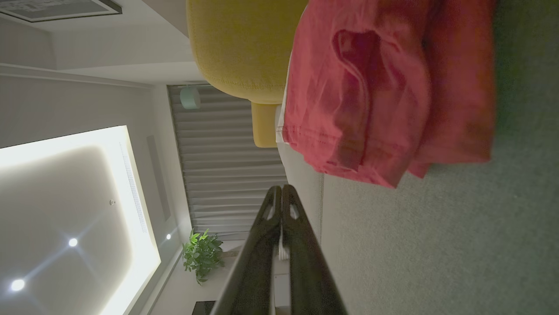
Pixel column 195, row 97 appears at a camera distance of 3.16 meters.
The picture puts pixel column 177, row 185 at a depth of 4.08 meters.
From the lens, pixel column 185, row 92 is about 3.11 meters away.
